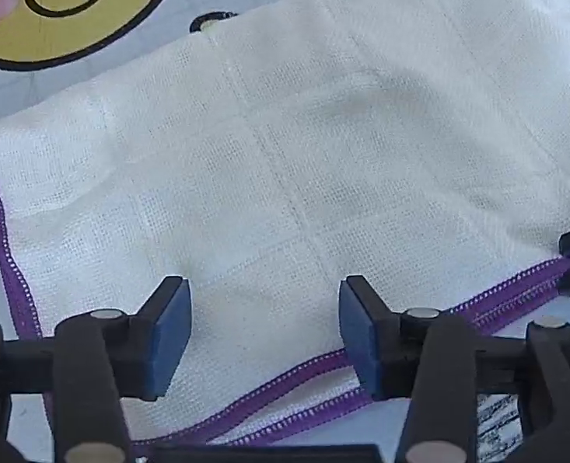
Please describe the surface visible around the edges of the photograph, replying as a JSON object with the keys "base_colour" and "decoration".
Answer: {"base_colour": "pale grey-blue", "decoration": "printed shapes with black outlines, including a yellow one"}
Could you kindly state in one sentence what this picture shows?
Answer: The picture shows the dark fingers of a gripper in front of a pale cloth with trimmed edges, which lies on a printed surface.
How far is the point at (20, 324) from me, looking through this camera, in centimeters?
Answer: ~16.9 cm.
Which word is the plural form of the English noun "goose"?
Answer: The plural form of "goose" is "geese".
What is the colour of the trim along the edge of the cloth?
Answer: The trim along the edge of the cloth is purple.
